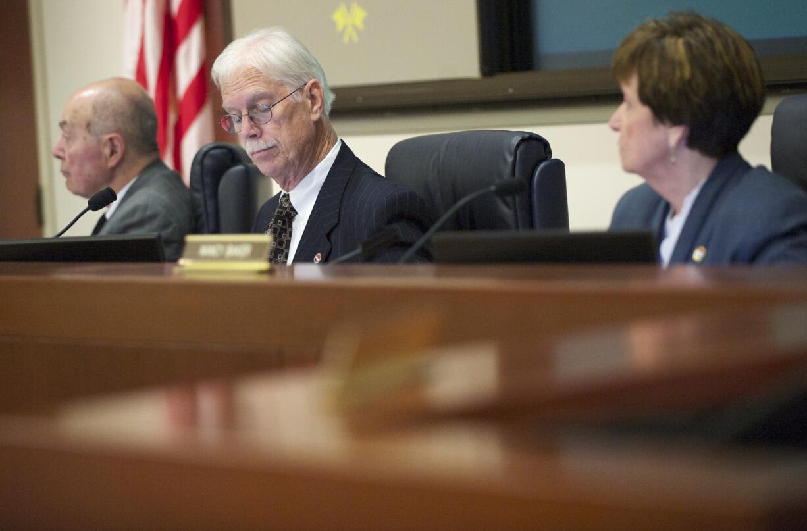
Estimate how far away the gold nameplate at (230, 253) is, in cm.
353.3
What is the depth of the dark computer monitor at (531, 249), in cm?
346.5
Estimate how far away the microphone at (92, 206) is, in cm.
419.5
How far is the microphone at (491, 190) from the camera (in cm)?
375.5
